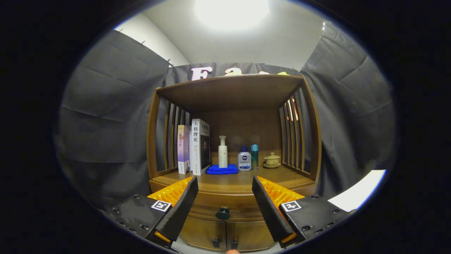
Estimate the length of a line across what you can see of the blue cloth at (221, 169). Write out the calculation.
Actual size ≈ 12.8 cm
Edge pixels: (207, 169), (237, 169)
Size in the image = 237 − 207 = 30 px
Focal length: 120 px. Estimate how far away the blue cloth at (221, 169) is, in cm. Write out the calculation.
Distance from the camera = focal length × actual size / size in the image = 120 × 12.8 / 30 = 51.2 cm
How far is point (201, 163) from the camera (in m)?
0.46
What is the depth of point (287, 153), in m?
0.52
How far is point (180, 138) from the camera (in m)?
0.46
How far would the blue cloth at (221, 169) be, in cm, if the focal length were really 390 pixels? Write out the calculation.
Distance from the camera = focal length × actual size / size in the image = 390 × 12.8 / 30 = 166.4 cm
